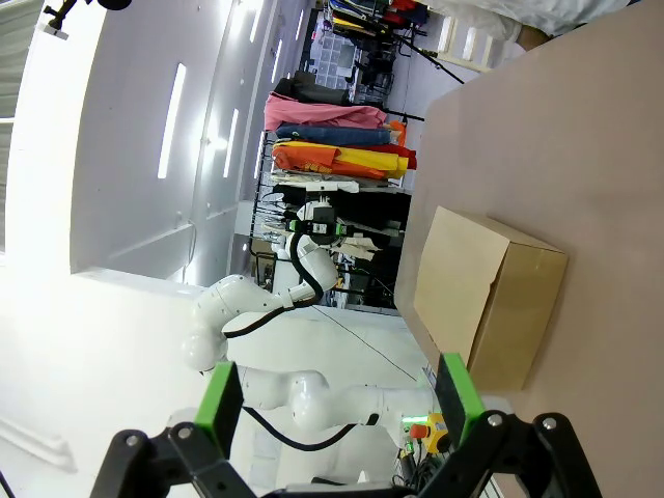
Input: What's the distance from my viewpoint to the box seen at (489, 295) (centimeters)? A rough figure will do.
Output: Looks like 38 centimeters.
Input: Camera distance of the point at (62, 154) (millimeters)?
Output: 1772 millimeters, roughly.
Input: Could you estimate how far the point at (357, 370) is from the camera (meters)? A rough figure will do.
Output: Roughly 1.89 meters.
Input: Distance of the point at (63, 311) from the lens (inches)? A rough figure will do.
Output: Its depth is about 76 inches.
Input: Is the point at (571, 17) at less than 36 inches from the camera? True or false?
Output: true
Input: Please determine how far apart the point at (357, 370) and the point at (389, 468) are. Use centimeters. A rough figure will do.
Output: approx 76 centimeters
